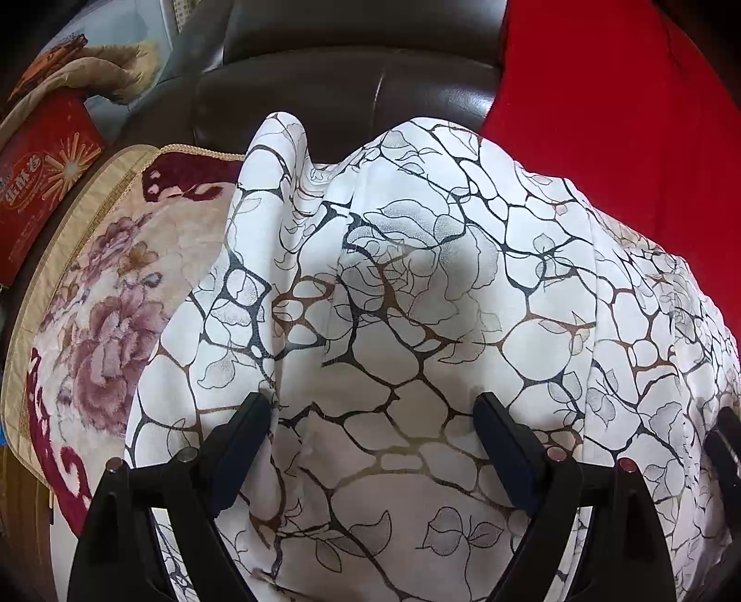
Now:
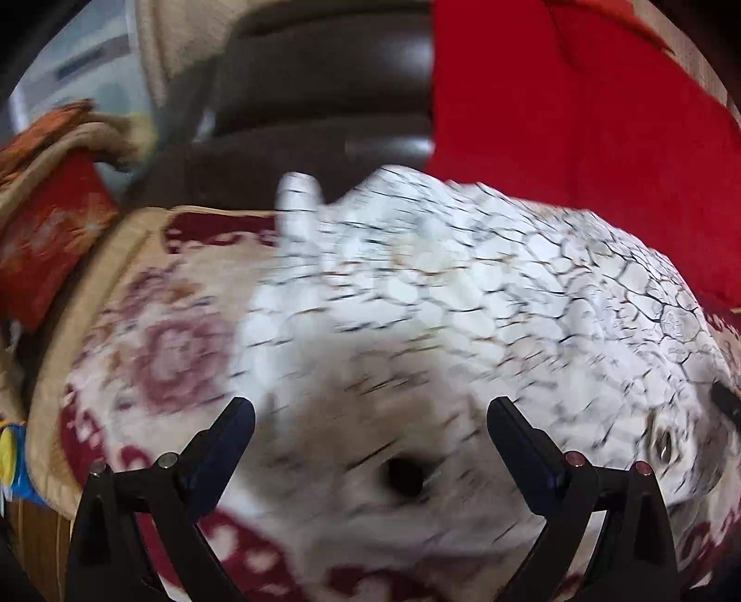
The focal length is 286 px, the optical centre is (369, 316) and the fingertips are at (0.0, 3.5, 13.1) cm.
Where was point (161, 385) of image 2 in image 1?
[96, 389]
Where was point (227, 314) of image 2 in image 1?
[169, 305]
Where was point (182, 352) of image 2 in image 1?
[120, 347]
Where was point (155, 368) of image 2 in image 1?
[94, 362]
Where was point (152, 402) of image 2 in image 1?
[85, 407]
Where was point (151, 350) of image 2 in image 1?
[95, 334]
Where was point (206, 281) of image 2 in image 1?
[163, 250]
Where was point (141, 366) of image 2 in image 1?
[84, 354]
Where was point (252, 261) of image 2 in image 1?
[217, 230]
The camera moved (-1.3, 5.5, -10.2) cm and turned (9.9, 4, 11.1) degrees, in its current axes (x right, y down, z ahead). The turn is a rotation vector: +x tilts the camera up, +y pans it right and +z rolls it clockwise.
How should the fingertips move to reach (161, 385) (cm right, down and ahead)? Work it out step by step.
Match in image 1: (96, 389)
Lens distortion: too large to triangulate
Depth by eye ≈ 21.3 cm
Right of the camera ≈ -19.8 cm
Down from the camera ≈ 6.6 cm
From the fingertips = (right, down, depth) - fingertips = (-19.8, 6.6, 21.3) - (0.0, 3.5, 13.1) = (-19.8, 3.1, 8.2) cm
If I closed now, would that point be between the fingertips? no
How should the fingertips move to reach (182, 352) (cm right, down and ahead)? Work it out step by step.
Match in image 1: (120, 347)
Lens distortion: too large to triangulate
Depth by eye ≈ 23.8 cm
Right of the camera ≈ -18.7 cm
Down from the camera ≈ 3.6 cm
From the fingertips = (right, down, depth) - fingertips = (-18.7, 3.6, 23.8) - (0.0, 3.5, 13.1) = (-18.7, 0.1, 10.7) cm
If I closed now, would that point be between the fingertips? no
